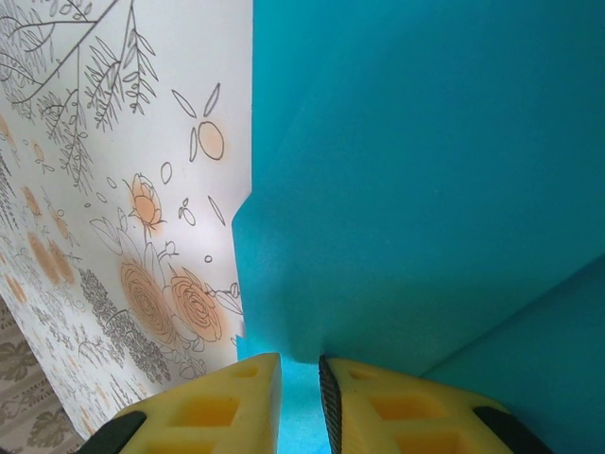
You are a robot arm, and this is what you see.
(1) Work out which of point 265,135 and point 111,136 is closer to the camera. Return JSON.
Solution: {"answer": "point 265,135"}
(2) Can you tell if point 307,127 is more than 10 cm away from the camera? Return JSON.
Solution: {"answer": false}
(3) Work out how far point 187,16 is from the camera's viewpoint. Give it in cm. Return JSON.
Solution: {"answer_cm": 7.6}
(4) So how far away from us is point 264,399 in this picture in cm? Return JSON.
Solution: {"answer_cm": 6.6}
(5) Taking depth into account, what's the distance between point 187,16 and point 264,399 in cm? Return JSON.
Solution: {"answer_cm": 7.7}
(6) From the camera, how far is point 496,383 in cm? Return JSON.
Solution: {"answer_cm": 6.3}
(7) Is the separation between point 303,129 and the camera under 16 cm? Return JSON.
Solution: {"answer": true}
